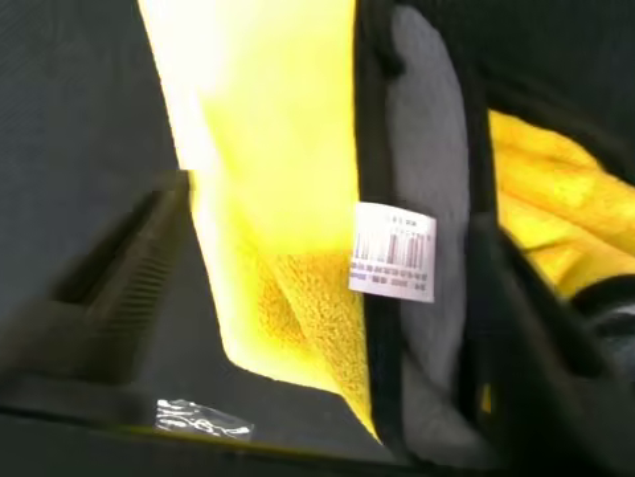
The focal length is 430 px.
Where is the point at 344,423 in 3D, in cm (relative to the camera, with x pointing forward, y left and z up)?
(25.5, -1.6, -11.0)

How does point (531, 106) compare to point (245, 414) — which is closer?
point (531, 106)

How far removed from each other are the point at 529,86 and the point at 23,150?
0.198 meters

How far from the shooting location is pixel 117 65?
0.152m

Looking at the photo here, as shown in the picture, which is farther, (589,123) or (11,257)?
(11,257)

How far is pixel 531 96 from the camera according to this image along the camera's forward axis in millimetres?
160

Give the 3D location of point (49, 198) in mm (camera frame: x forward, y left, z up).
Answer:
(176, 115, 17)

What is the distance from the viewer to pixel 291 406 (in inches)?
9.70

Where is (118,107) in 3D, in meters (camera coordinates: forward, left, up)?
(0.159, 0.077, 0.050)

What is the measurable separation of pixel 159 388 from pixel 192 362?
0.099ft

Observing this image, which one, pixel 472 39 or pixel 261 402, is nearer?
pixel 472 39

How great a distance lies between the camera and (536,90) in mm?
160

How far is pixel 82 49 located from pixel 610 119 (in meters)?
0.199

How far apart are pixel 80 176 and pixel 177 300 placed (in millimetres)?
72

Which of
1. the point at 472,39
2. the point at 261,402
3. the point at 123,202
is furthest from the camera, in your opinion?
the point at 261,402

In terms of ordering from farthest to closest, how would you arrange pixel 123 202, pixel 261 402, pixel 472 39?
pixel 261 402 → pixel 123 202 → pixel 472 39

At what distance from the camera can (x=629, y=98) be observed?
0.165 metres

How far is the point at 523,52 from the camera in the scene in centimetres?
15.4

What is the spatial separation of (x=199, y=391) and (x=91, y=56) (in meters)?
0.177

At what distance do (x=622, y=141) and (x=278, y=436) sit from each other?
0.230m

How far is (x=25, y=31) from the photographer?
14.5 cm

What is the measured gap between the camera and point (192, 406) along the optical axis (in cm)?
24.3

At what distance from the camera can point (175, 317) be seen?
21.1cm
